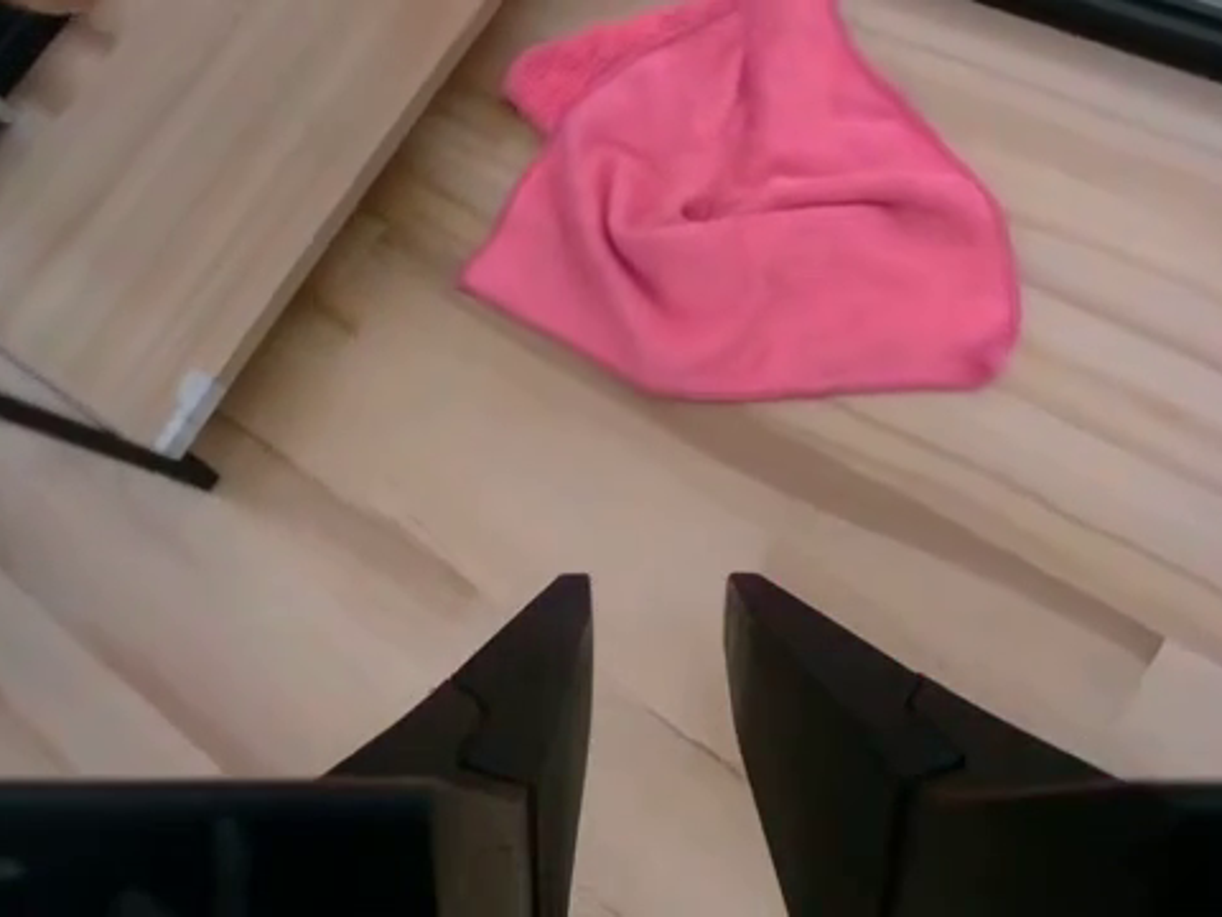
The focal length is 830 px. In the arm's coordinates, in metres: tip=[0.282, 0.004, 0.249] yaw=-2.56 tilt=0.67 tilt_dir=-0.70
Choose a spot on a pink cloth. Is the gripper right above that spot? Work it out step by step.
Pink cloth: pixel (747, 243)
Where the gripper would land: (752, 671)
Offset right in the picture ≈ 0.007 m
Offset up in the picture ≈ 0.194 m
Picture right, in the arm's axes = (cos(yaw), sin(yaw)) = (cos(-2.56), sin(-2.56)) = (-0.836, -0.549)
Picture up, in the arm's axes = (-sin(yaw), cos(yaw)) = (0.549, -0.836)
Move = offset right * picture right + offset up * picture up = 0.007 * (-0.836, -0.549) + 0.194 * (0.549, -0.836) = (0.101, -0.166) m
Target = tip + move = (0.282, 0.004) + (0.101, -0.166) = (0.383, -0.162) m
Distance to move = sqrt(0.101^2 + (-0.166)^2) = 0.194 m
Lined up (within 0.02 m)? 0.194 >= 0.02, so no
